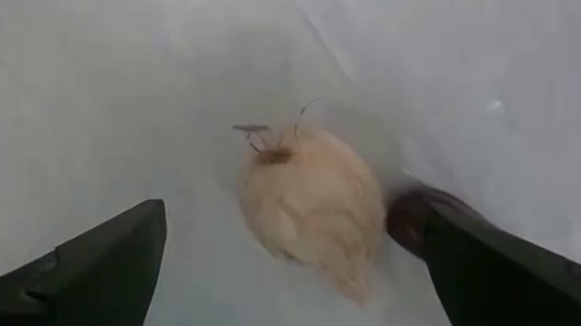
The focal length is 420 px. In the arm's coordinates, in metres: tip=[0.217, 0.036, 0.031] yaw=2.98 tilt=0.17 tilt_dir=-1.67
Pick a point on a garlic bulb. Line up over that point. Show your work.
Garlic bulb: pixel (311, 204)
Spot straight below the gripper: (297, 212)
Offset right in the image ≈ 0.004 m
Offset up in the image ≈ 0.003 m
Image right, in the arm's axes = (cos(yaw), sin(yaw)) = (cos(2.98), sin(2.98)) = (-0.987, 0.161)
Image up, in the arm's axes = (-sin(yaw), cos(yaw)) = (-0.161, -0.987)
Move = offset right × image right + offset up × image up = 0.004 × (-0.987, 0.161) + 0.003 × (-0.161, -0.987) = (-0.004, -0.002) m
Goal = tip + move = (0.217, 0.036) + (-0.004, -0.002) = (0.213, 0.034) m
Length of the move = √((-0.004)² + (-0.002)²) = 0.004 m
Lined up before moving (within 0.02 m)? 0.004 < 0.02, so yes
